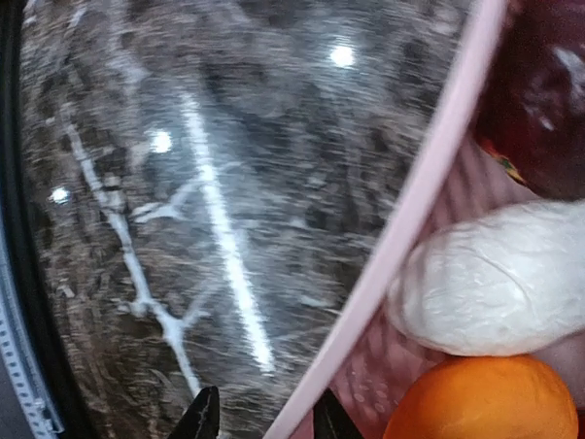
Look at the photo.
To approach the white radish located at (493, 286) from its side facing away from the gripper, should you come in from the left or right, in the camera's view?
Right.
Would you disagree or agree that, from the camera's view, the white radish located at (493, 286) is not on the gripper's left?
Agree.
